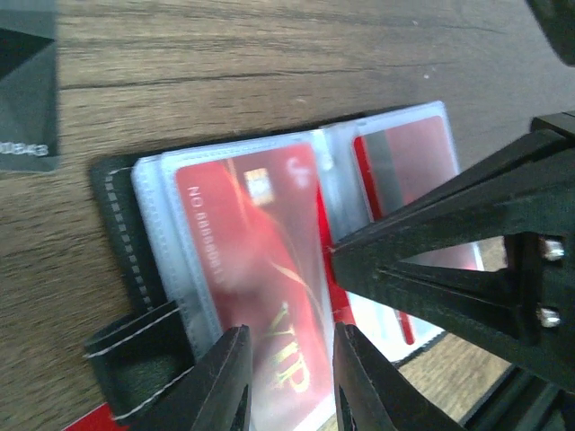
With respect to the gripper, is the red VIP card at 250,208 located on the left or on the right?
left
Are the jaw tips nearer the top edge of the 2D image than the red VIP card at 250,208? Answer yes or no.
no
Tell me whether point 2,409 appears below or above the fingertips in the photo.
below
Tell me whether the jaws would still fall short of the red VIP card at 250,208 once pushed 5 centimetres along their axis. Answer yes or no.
no
